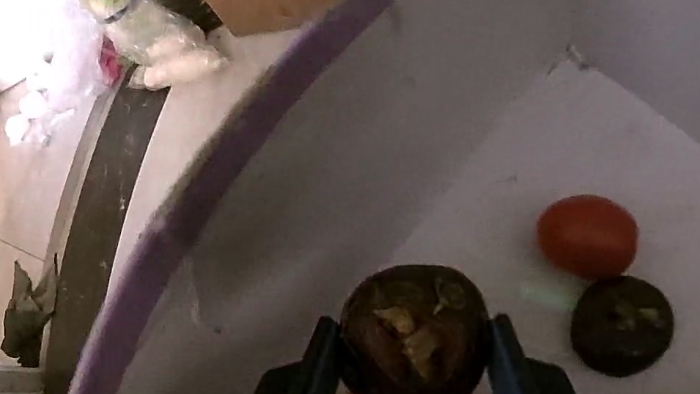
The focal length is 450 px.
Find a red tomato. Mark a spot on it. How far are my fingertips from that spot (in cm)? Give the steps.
Where the fingertips would meet: pixel (416, 336), depth ≈ 13.1 cm
Red tomato: pixel (586, 237), depth ≈ 15.9 cm
Forward = object depth − fingertip depth = 15.9 − 13.1 = 2.8 cm
Right of the fingertips ≈ 6.3 cm
Down from the fingertips ≈ -2.8 cm
Distance = √(forward² + right² + down²) = √(2.8² + 6.3² + (-2.8)²) = 7.4 cm
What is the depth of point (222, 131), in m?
0.095
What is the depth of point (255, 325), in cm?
14.0
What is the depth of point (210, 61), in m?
0.785
